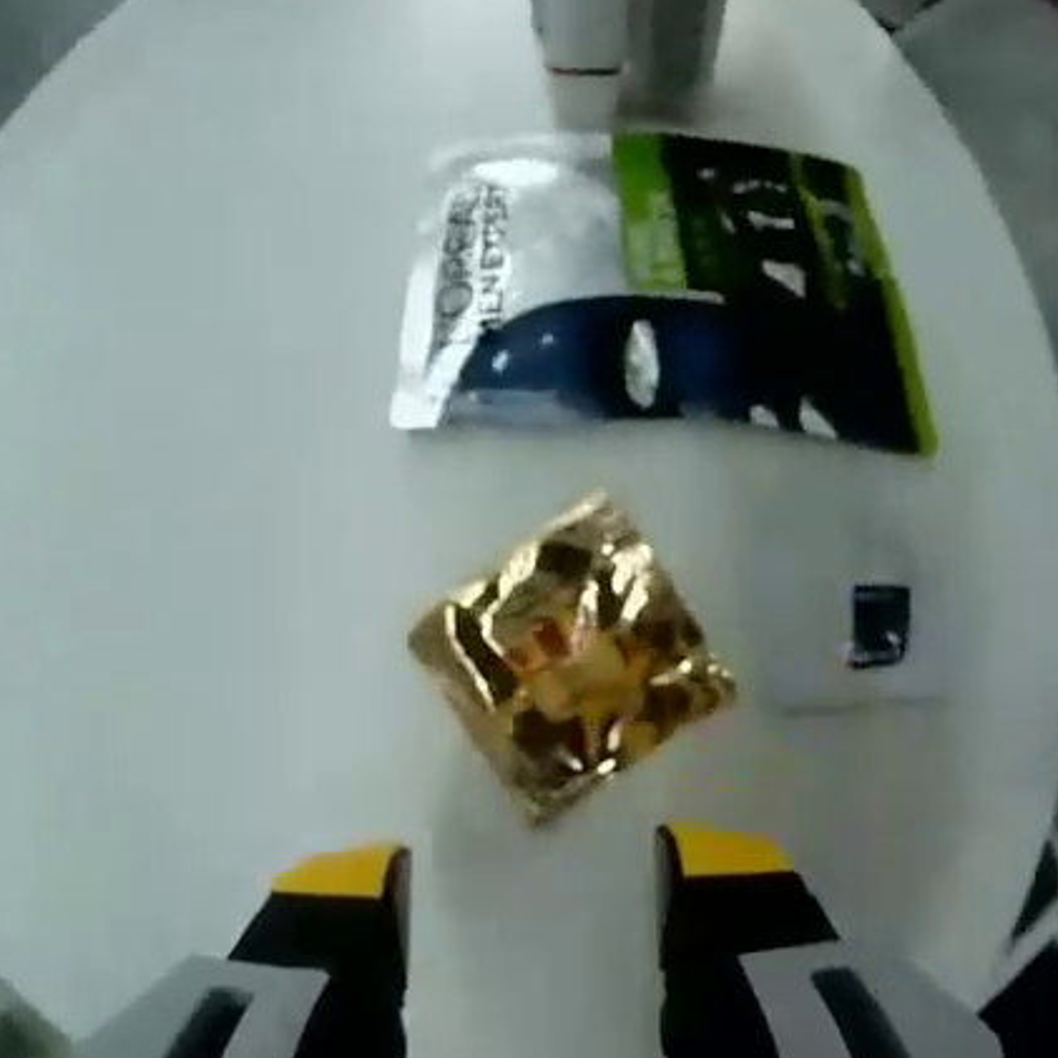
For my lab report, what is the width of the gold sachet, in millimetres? 63
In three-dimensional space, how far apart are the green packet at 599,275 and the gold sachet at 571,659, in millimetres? 107
